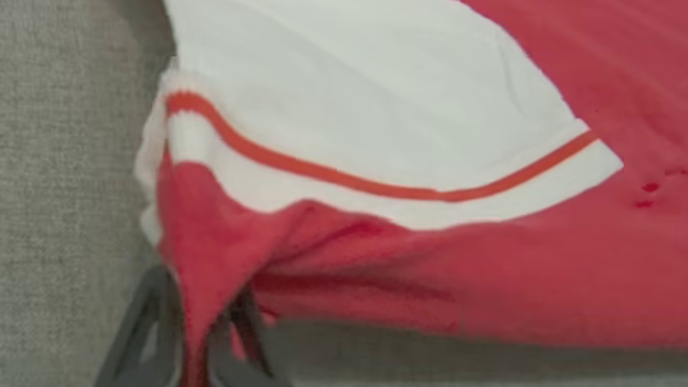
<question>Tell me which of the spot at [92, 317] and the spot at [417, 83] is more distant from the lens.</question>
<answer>the spot at [417, 83]</answer>
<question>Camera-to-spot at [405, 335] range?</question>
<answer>6.3 inches</answer>
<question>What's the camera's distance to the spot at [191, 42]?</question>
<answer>6.4 inches</answer>
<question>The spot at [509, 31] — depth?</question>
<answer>10.0 inches</answer>
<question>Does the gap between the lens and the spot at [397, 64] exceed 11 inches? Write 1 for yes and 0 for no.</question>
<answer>0</answer>
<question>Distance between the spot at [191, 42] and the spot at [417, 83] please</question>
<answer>2.8 inches</answer>
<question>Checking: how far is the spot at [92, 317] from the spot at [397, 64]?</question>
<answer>4.8 inches</answer>
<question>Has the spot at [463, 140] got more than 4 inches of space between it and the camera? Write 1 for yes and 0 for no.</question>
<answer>1</answer>
